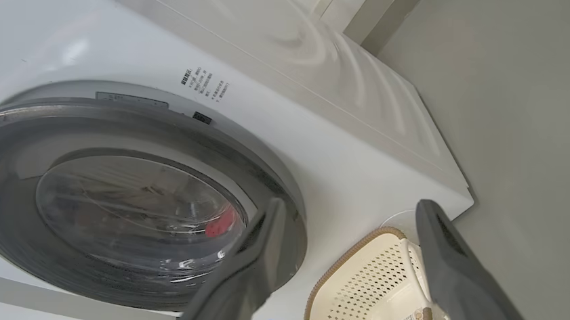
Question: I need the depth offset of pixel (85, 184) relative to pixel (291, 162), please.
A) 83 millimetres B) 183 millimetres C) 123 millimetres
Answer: A

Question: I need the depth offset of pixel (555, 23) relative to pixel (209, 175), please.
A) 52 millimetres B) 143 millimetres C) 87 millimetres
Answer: C

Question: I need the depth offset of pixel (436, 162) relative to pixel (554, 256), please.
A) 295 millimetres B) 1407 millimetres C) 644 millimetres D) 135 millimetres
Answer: D

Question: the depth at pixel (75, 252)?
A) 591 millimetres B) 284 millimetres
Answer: A

